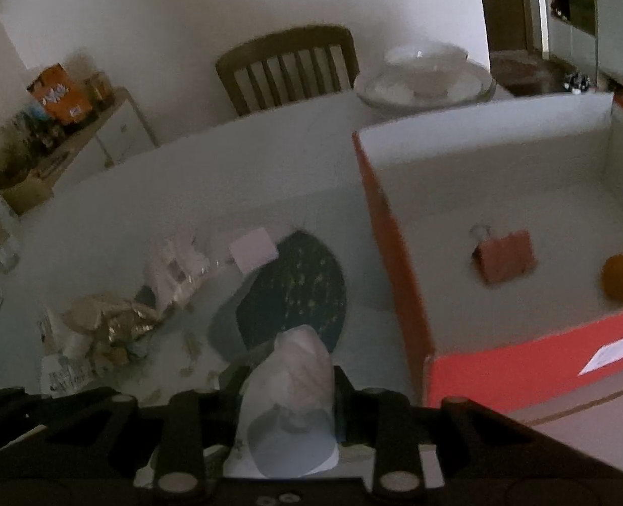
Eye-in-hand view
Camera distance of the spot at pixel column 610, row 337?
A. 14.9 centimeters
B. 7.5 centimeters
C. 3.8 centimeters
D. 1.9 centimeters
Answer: A
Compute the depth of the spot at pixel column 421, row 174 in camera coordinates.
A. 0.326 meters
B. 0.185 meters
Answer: A
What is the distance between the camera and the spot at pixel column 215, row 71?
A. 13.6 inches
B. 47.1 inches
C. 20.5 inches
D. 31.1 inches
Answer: B
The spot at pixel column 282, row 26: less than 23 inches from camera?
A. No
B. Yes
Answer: A
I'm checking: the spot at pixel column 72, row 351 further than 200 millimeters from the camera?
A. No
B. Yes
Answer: B
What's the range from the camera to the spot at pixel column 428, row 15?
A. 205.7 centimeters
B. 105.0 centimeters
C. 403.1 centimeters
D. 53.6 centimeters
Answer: B
